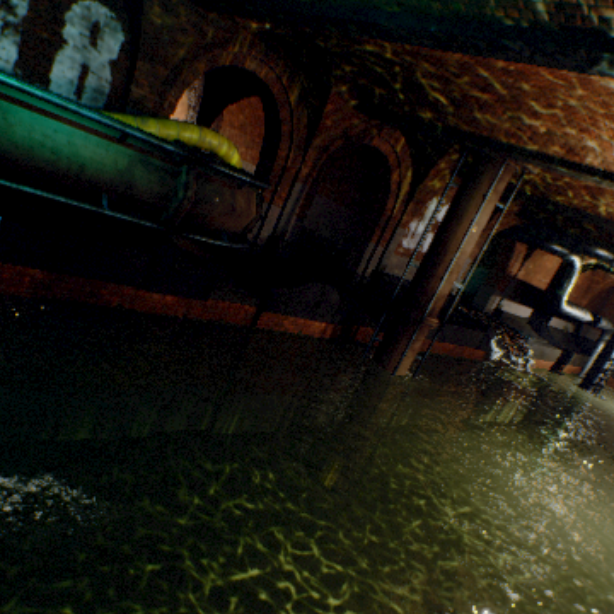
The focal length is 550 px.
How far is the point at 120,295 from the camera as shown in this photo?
10.3m

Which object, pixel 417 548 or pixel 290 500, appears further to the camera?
pixel 417 548

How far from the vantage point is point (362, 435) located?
14.6 metres

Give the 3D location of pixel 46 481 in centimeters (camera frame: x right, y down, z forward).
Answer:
(-508, 343, 1002)

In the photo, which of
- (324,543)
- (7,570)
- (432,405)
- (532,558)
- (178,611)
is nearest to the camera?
(7,570)

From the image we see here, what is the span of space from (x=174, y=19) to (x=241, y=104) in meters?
13.3

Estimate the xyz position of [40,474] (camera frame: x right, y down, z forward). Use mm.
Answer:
(-5215, 3295, 10027)

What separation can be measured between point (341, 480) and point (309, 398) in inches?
101

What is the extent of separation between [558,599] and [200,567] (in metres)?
10.7

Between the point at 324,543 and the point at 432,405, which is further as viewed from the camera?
the point at 432,405

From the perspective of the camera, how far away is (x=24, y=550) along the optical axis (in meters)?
8.69

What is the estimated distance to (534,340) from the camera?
1092 inches

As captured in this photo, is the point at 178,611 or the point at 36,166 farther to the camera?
the point at 178,611

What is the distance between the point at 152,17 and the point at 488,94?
6070mm

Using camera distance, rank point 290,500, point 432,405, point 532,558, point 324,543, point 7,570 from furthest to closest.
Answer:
1. point 432,405
2. point 532,558
3. point 290,500
4. point 324,543
5. point 7,570

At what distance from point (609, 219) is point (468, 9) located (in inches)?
399

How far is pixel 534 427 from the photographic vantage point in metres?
30.8

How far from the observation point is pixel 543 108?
9188 mm

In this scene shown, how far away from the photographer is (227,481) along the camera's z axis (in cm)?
1301

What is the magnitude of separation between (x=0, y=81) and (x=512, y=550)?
18.2 m

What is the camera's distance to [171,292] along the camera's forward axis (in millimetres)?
10941

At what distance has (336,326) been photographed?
1523 centimetres

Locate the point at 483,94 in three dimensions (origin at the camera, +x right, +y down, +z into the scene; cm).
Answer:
(293, -349, 986)
